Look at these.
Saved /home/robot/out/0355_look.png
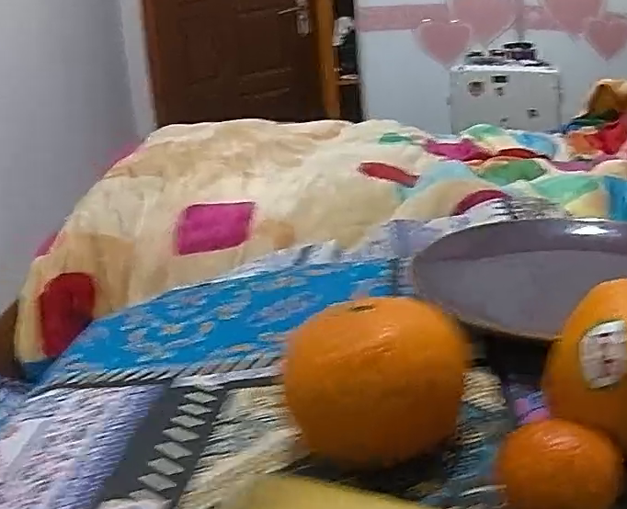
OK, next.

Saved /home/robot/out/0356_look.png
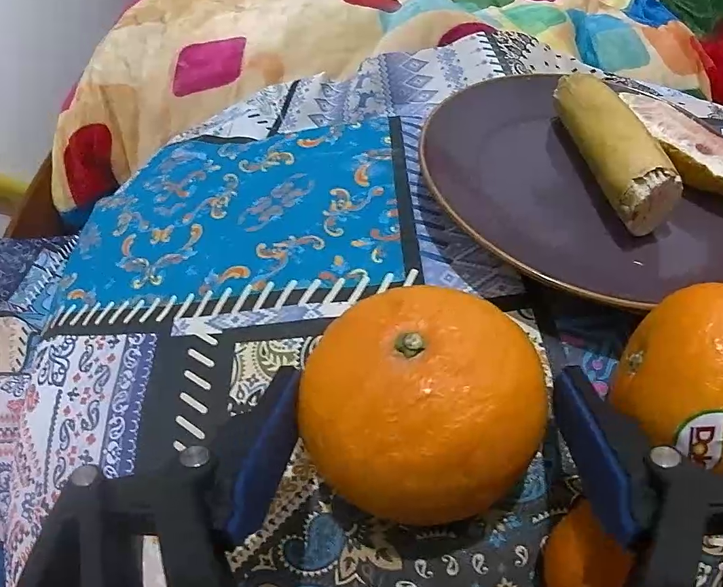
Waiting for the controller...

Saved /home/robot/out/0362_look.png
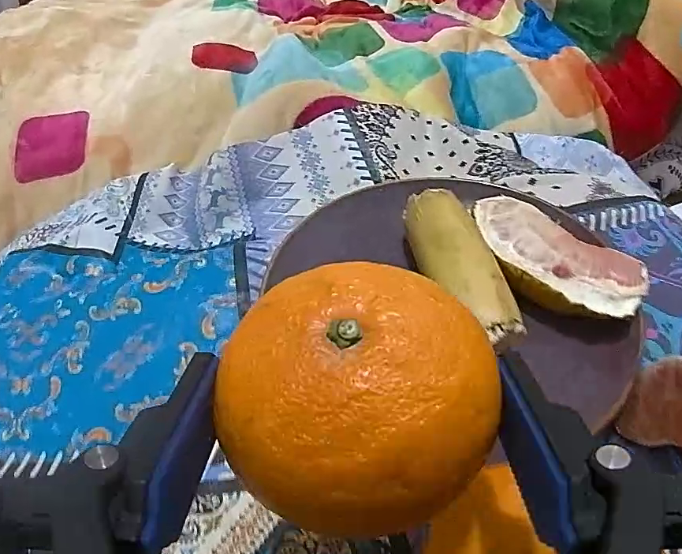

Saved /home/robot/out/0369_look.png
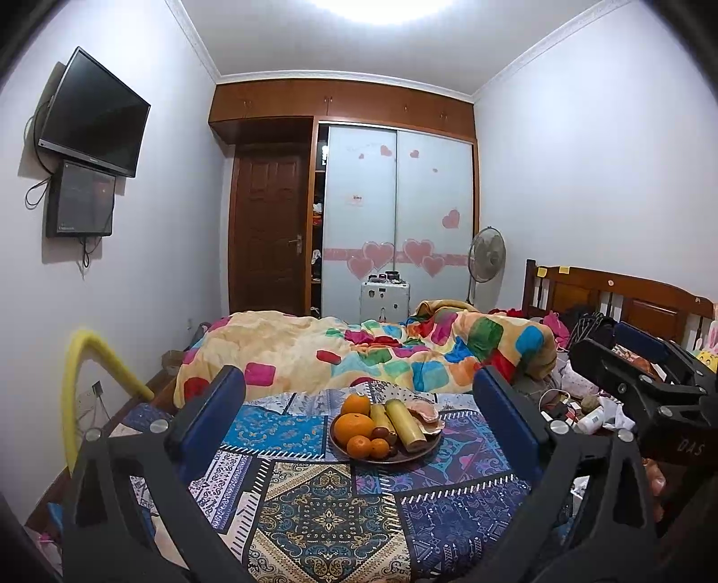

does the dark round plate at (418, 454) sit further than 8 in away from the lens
Yes.
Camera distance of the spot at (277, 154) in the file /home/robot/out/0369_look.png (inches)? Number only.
102.7
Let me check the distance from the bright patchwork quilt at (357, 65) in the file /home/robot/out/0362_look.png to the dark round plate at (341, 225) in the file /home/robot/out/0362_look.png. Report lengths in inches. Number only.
13.7
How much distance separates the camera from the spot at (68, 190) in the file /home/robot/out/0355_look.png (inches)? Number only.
80.0
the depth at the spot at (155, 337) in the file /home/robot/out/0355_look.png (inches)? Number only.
12.8
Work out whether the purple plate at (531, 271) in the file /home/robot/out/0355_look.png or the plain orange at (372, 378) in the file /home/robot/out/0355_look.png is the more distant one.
purple plate
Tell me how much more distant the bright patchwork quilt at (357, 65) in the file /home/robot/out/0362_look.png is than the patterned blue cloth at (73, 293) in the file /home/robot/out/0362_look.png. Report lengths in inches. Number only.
11.3
